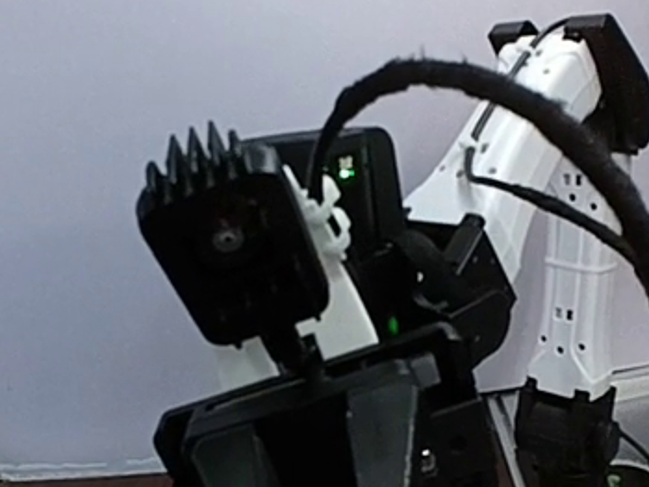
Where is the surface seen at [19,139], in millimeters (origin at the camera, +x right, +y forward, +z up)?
(-353, 665, 128)

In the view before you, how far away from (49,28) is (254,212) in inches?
24.22

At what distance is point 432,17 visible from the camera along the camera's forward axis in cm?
61.1

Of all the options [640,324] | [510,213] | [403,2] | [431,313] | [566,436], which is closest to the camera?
[431,313]

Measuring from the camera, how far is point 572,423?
455 millimetres

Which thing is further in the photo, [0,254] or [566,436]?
[0,254]

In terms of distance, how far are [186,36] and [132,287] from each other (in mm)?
297

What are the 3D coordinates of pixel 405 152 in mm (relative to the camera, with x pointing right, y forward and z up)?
(86, 659, 97)

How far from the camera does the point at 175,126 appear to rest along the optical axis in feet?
2.15

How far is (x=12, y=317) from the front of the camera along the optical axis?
73.2 cm

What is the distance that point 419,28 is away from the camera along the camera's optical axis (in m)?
0.61

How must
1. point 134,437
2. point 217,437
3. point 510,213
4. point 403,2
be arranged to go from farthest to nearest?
1. point 134,437
2. point 403,2
3. point 510,213
4. point 217,437

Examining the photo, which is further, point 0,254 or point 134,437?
point 134,437

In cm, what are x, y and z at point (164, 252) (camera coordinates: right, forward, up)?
(-3.6, 13.8, -0.2)

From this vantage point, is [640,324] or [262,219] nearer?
[262,219]

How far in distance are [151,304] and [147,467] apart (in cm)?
21.2

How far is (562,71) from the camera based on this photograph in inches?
14.45

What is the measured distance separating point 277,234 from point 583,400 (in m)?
0.39

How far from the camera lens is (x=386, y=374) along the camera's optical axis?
0.17m

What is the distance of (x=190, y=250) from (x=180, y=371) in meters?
0.64

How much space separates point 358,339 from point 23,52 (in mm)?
619

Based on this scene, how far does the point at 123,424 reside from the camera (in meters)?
0.77

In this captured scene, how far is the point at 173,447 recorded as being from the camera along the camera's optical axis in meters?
0.18
